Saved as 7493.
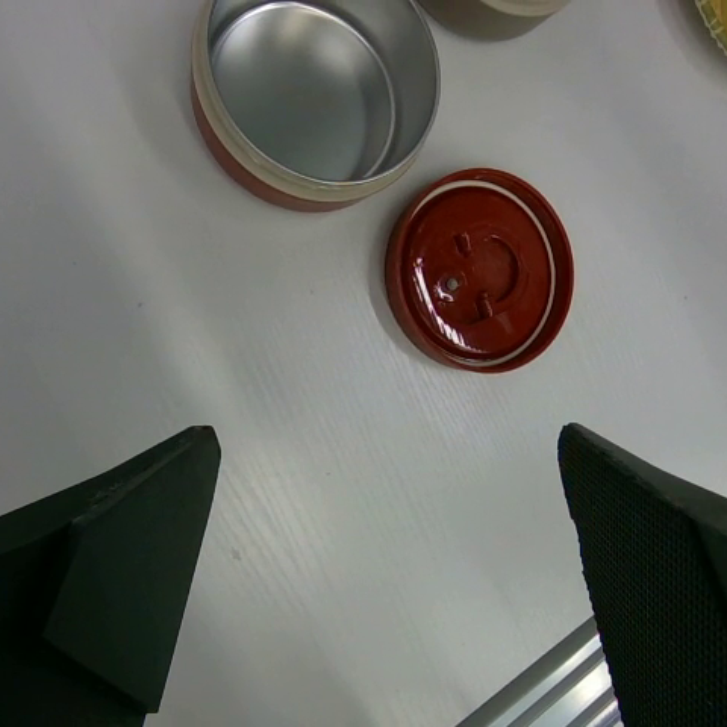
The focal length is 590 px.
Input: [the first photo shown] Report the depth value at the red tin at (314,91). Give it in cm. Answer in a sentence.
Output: Looking through the camera, the red tin at (314,91) is about 31.1 cm away.
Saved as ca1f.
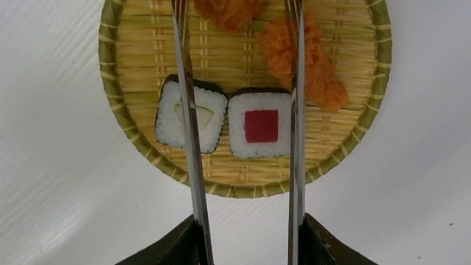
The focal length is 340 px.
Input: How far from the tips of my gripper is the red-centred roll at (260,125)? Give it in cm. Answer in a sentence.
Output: The red-centred roll at (260,125) is located 8.1 cm from the end effector's fingertips.
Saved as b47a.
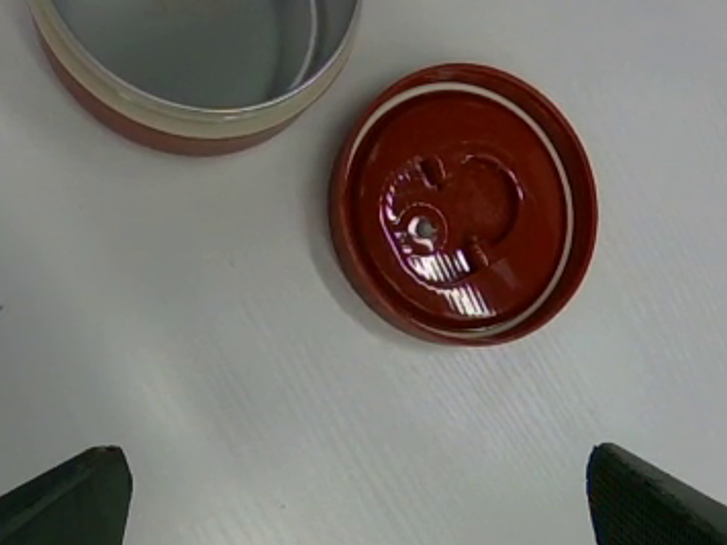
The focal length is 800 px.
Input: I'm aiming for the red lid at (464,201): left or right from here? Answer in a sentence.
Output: From the hand's current position, the red lid at (464,201) is to the right.
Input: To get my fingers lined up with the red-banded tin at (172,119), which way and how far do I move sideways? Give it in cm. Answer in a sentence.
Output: The left/right gap between the gripper fingers and the red-banded tin at (172,119) measures 6.0 cm left.
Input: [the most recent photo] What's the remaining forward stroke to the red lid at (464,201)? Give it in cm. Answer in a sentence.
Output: The forward offset of the red lid at (464,201) from the gripper's fingertips along the gripper's axis is 19.0 cm.
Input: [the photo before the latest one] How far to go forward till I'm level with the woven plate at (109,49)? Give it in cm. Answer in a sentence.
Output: The remaining forward travel before the fingers are even with the woven plate at (109,49) is 10.1 cm.
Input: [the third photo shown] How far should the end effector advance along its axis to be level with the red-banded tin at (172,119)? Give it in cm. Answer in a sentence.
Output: For the fingertips to be even with the red-banded tin at (172,119), the arm must advance 15.2 cm.
